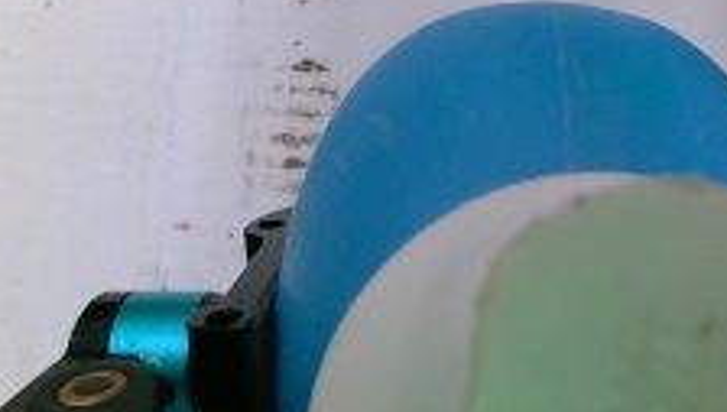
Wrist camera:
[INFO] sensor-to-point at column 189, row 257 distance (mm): 342
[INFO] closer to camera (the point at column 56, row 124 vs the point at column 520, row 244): point at column 520, row 244
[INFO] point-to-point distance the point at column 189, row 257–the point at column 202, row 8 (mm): 117
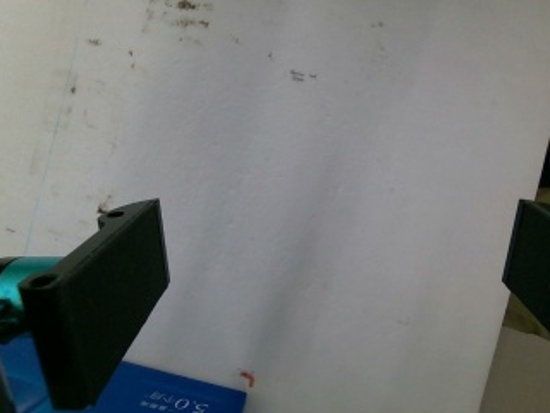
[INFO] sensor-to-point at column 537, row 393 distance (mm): 718
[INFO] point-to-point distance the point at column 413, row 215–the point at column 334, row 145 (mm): 65
